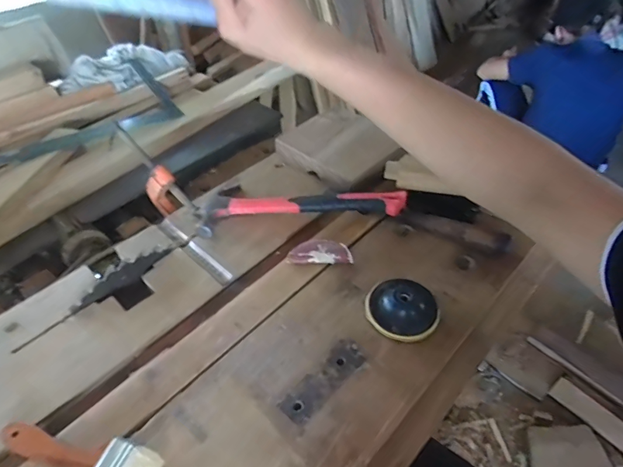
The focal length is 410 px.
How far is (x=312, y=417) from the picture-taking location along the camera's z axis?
445 millimetres

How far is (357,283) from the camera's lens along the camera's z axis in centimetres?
57.3

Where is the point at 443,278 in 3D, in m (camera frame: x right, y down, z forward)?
(0.187, 0.064, 0.577)

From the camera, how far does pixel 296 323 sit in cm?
53.3

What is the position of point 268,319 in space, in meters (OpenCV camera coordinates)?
(-0.057, 0.113, 0.538)

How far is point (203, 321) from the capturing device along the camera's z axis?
53.7 cm

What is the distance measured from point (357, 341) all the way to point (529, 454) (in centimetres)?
102.4

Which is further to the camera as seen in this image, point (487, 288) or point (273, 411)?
point (487, 288)

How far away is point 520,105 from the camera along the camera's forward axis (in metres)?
1.79

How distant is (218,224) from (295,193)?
0.15 meters

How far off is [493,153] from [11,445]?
1.822 feet

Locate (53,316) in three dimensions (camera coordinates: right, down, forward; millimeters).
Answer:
(-351, 113, 552)

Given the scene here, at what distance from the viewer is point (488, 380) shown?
132.6 centimetres

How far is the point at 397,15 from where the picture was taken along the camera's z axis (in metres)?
2.59

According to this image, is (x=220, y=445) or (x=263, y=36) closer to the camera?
(x=263, y=36)

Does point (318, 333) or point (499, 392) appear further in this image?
point (499, 392)

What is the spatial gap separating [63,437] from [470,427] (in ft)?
3.83

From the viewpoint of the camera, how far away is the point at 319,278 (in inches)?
22.79

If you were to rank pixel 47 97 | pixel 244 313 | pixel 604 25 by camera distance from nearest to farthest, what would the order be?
pixel 244 313, pixel 47 97, pixel 604 25

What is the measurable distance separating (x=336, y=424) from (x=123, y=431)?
0.760 ft

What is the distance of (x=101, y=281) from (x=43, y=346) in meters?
0.10

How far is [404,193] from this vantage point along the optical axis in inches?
24.97

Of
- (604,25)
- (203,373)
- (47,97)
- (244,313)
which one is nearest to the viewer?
(203,373)
